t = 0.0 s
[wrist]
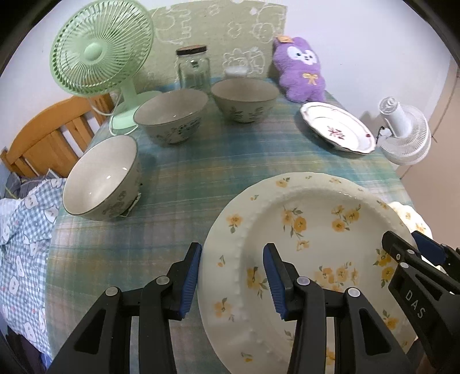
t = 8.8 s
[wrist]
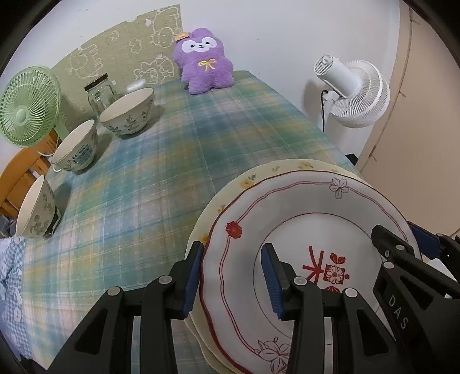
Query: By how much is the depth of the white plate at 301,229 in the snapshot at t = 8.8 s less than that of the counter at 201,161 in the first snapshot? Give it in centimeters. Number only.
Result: 12.2
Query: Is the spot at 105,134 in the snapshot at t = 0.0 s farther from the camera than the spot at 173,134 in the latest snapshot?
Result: Yes.
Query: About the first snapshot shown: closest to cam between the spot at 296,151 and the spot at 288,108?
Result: spot at 296,151
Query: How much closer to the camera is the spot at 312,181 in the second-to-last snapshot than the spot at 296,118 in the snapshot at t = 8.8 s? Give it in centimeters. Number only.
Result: 12.4
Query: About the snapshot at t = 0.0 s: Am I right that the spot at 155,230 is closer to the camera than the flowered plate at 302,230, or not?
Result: No.
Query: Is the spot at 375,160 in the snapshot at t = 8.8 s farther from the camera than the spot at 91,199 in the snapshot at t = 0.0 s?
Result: Yes.
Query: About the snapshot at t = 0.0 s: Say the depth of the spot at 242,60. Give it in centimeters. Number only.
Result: 40.1
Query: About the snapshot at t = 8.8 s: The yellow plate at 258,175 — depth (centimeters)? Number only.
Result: 15.8
